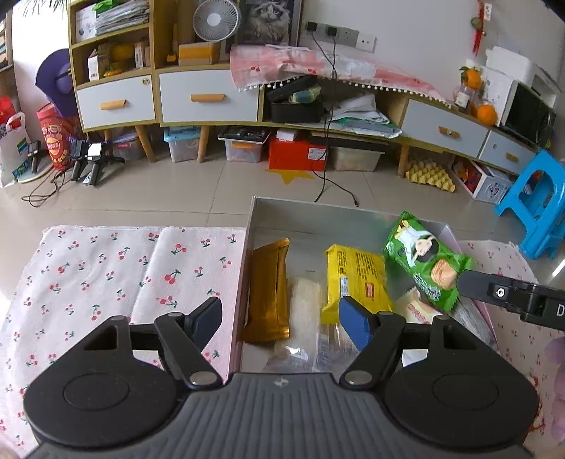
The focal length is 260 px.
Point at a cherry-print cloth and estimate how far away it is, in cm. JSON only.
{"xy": [106, 268], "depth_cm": 24.7}
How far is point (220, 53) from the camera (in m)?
0.766
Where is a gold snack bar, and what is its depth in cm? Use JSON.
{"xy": [268, 289], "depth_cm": 22.6}
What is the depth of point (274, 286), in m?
0.227
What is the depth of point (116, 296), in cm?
22.5
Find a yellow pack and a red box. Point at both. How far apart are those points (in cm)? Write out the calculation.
Yellow pack: at (356, 279), depth ≈ 21.5 cm
Red box: at (296, 153), depth ≈ 97.5 cm
Difference in the image plane ≈ 36.5 cm
Depth difference = 97.5 − 21.5 = 76.0 cm
Total distance = √(difference in the image plane² + depth difference²) = √(36.5² + 76.0²) = 84.3 cm
